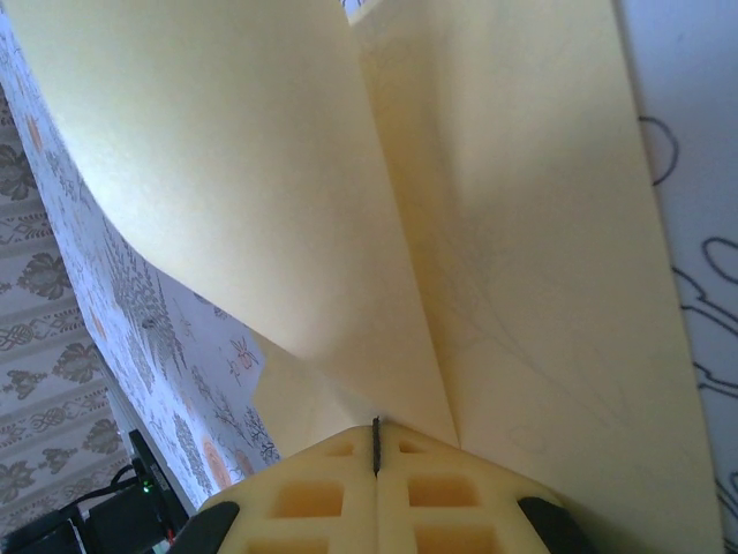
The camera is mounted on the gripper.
Question: Depth to the spot at pixel column 308, row 312, please. Tell me briefly.
Answer: That's 7.9 centimeters.

Question: Depth to the spot at pixel column 217, row 151, please. Tell me briefly.
Answer: That's 6.8 centimeters.

Question: Depth to the spot at pixel column 95, row 407, please. Tell me briefly.
Answer: That's 70.7 centimeters.

Question: Depth to the spot at pixel column 197, row 481, please. Tell me briefly.
Answer: That's 30.4 centimeters.

Question: Depth to the spot at pixel column 19, row 103, please. Tell me briefly.
Answer: That's 42.8 centimeters.

Question: Depth to the spot at pixel column 156, row 54, please. Tell me briefly.
Answer: That's 6.4 centimeters.

